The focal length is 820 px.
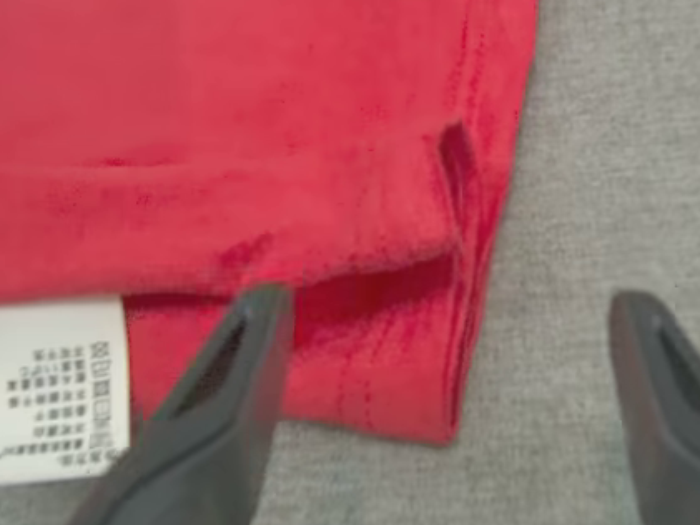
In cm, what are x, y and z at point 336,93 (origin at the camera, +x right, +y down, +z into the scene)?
(-0.3, -3.8, 18.5)

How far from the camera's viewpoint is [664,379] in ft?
0.28

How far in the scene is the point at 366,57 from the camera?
18.8 cm

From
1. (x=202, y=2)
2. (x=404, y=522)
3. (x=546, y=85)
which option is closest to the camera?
(x=404, y=522)

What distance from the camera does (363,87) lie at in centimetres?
18.4

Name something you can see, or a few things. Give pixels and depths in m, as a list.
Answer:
- white care label (47, 391): 0.145 m

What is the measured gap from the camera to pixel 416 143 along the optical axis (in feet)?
0.46

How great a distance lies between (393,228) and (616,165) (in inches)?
2.05

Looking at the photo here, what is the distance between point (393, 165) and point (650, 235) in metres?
0.05

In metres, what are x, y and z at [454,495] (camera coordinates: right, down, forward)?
(0.017, 0.037, 0.129)

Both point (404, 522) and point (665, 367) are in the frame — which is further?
point (404, 522)

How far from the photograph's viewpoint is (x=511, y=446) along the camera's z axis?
0.13m

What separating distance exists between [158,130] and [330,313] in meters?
0.07

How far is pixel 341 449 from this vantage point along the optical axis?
139 millimetres

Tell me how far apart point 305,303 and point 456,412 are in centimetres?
3.4

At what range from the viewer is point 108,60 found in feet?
0.70

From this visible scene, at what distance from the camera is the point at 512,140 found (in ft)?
0.54

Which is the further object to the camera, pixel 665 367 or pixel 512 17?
pixel 512 17
